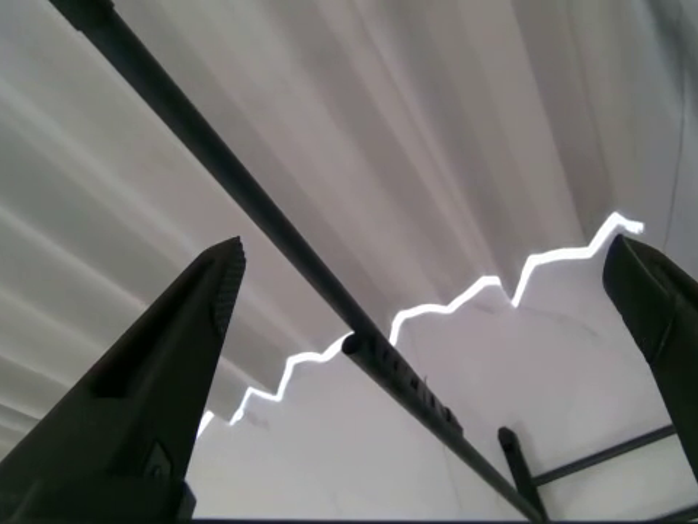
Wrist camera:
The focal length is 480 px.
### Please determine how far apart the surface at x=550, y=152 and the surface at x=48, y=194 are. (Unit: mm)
1054 millimetres.

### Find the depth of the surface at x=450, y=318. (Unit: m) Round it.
1.30 metres.

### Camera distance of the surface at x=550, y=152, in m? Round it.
1.05 metres.

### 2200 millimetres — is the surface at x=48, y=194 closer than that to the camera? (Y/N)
Y.

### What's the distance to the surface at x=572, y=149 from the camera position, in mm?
1049 millimetres.

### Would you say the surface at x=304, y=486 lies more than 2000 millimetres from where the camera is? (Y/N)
N.

